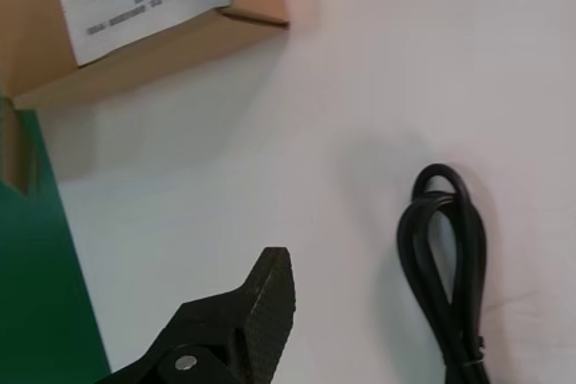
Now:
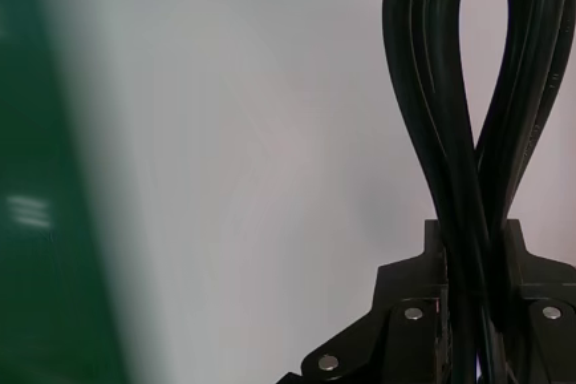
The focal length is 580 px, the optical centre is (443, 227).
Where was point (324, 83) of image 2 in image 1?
[211, 239]
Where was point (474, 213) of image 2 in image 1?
moved
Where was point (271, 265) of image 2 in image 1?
hidden
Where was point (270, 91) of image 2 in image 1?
[175, 251]
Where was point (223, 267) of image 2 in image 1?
out of view
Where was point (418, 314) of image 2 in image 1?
on the gripper
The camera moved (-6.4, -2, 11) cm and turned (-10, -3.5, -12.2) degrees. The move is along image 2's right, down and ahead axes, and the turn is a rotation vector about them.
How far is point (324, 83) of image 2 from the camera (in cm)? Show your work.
In image 1: (211, 239)
Lens distortion: small
Corrected for the turn = (211, 239) rotated by (10, 3.5, 12.2) degrees = (260, 93)
Parallax in x = 260 - 324 = -64 px
Pixels from centre = 260 - 443 = -183 px
Depth = (focal length × move right - pixels from centre × move ahead) / parallax = (580 × (-6.4) - (-183) × 11) / (-64) = (-3712 - (-2013)) / (-64) = -1699 / (-64) = 26.5 cm
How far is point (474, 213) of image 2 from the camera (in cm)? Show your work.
In image 1: it moved, so can't triangulate
Depth by eye ≈ 13.8 cm
